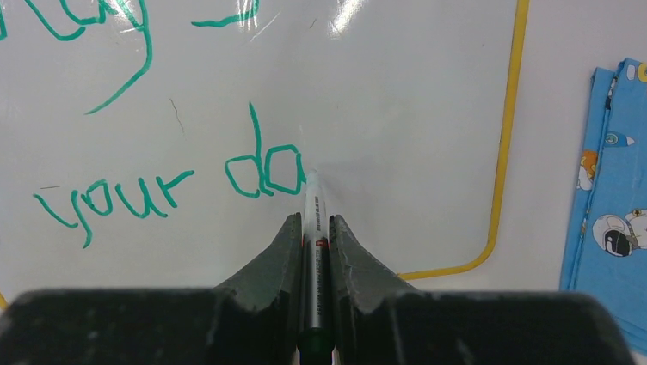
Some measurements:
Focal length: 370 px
farther one between pixel <597, 124> and pixel <370, 49> - pixel <597, 124>
pixel <597, 124> to the marker at <315, 240> dist - 36.4cm
pixel <641, 153> farther than pixel <163, 68> by - 14.4cm
range to pixel <296, 165> - 22.7cm
distance from camera to the marker at <315, 240> - 12.8cm
